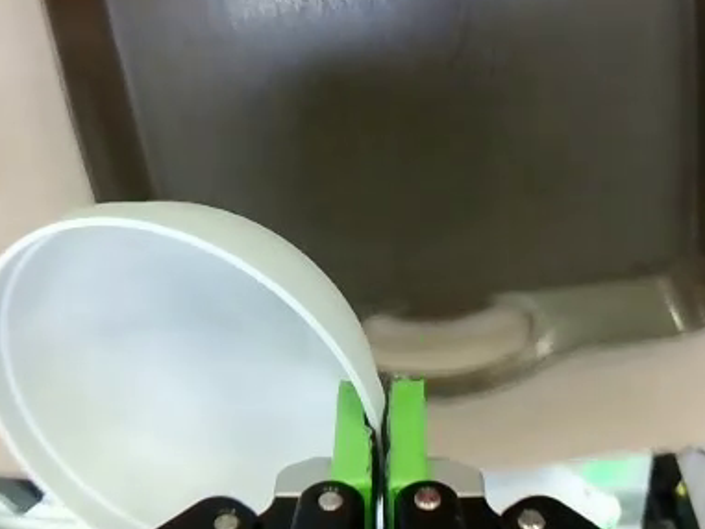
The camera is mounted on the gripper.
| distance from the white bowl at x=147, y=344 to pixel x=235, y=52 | 150 millimeters. |
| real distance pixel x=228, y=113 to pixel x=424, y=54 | 90 millimeters. |
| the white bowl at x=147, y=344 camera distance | 178 millimeters. |
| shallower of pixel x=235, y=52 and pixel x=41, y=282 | Pixel x=41, y=282. |
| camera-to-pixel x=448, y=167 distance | 290 millimeters. |
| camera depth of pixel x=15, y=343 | 167 millimeters. |
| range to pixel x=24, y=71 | 292 millimeters. |
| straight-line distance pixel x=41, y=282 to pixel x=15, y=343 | 21 millimeters. |
